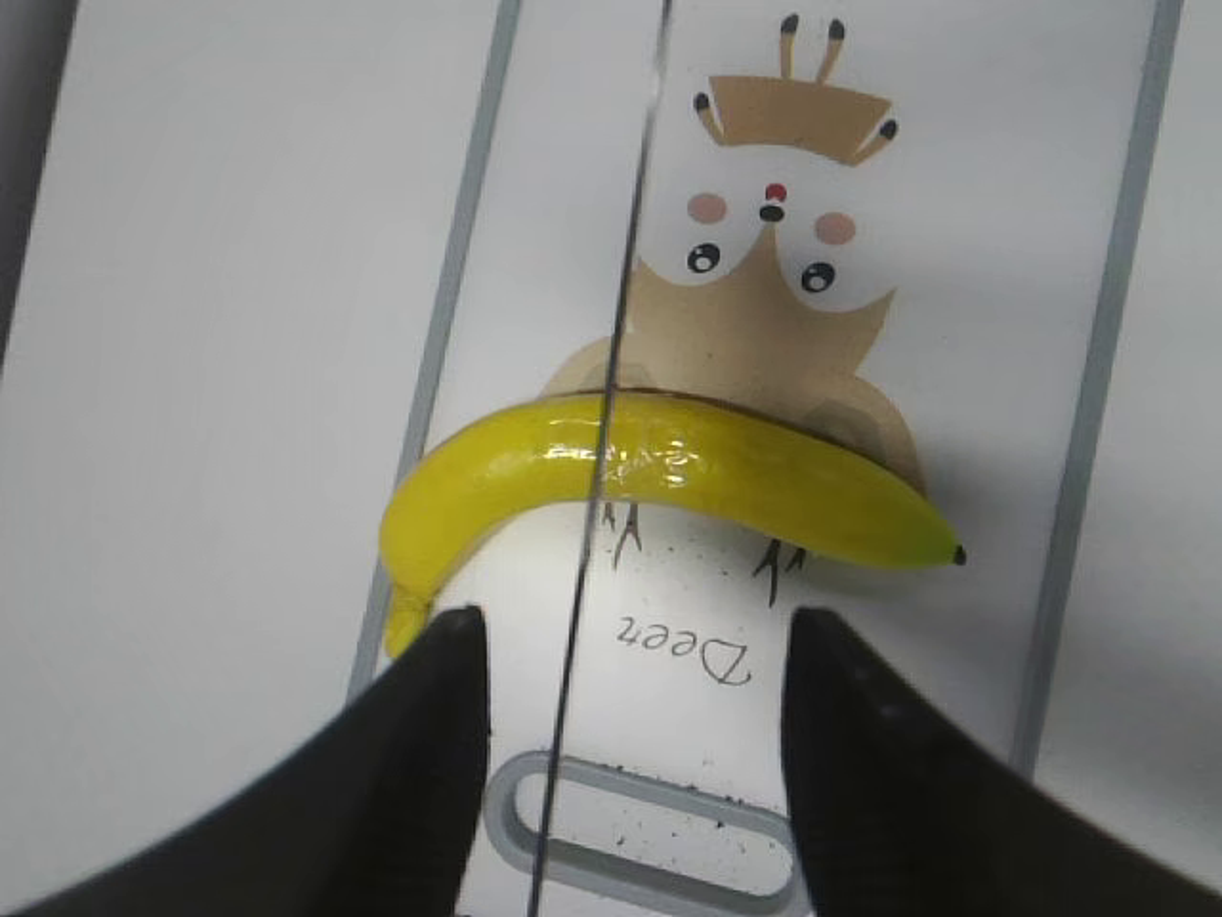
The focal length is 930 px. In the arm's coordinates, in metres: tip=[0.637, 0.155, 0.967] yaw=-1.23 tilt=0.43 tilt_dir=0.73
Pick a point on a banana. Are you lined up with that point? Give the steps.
Banana: at (680, 449)
Where the gripper would land: (724, 551)
Offset right in the picture ≈ -0.012 m
Offset up in the picture ≈ 0.033 m
Picture right, in the arm's axes = (cos(yaw), sin(yaw)) = (cos(-1.23), sin(-1.23)) = (0.334, -0.942)
Picture up, in the arm's axes = (-sin(yaw), cos(yaw)) = (0.942, 0.334)
Move = offset right × picture right + offset up × picture up = -0.012 × (0.334, -0.942) + 0.033 × (0.942, 0.334) = (0.027, 0.022) m
Target = tip + move = (0.637, 0.155) + (0.027, 0.022) = (0.664, 0.177) m
Length of the move = √(0.027² + 0.022²) = 0.035 m
Lined up (within 0.02 m)? 0.035 ≥ 0.02, so no
